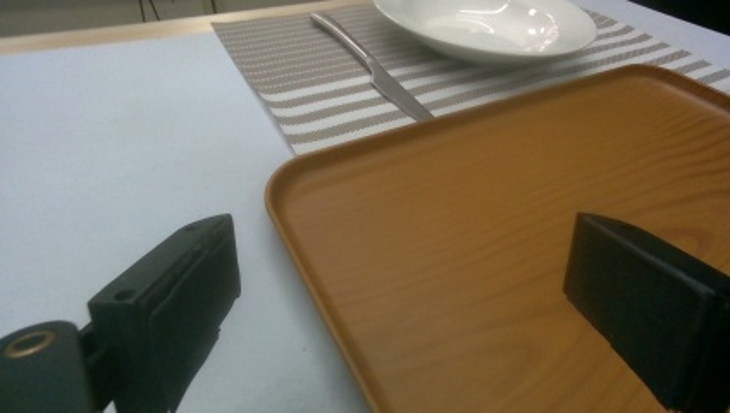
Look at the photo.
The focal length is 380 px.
1. Is the spot at pixel column 384, row 148 nearer the camera than the spot at pixel column 259, row 205 is?
A: No B: Yes
A
2. Depth of the spot at pixel column 429, row 61 from the viewer?
A: 1.363 metres B: 0.862 metres C: 0.345 metres D: 0.546 metres
C
3. What's the depth of the spot at pixel column 463, row 191 in this frame?
A: 0.748 metres B: 0.406 metres C: 0.221 metres
C
4. Range to the spot at pixel column 460, row 191?
A: 0.220 metres B: 0.399 metres C: 0.121 metres
A
5. What's the as-the-crow-flies distance from the spot at pixel column 241, row 343 to the spot at pixel column 460, row 191?
A: 0.142 metres B: 0.483 metres C: 0.892 metres D: 0.262 metres
A
6. How far is the spot at pixel column 241, row 343 from where the picture was taken?
A: 0.490 metres B: 0.274 metres C: 0.153 metres
C
7. Less than 0.1 metres from the camera: is that where the spot at pixel column 520, row 341 is?
A: No B: Yes
A
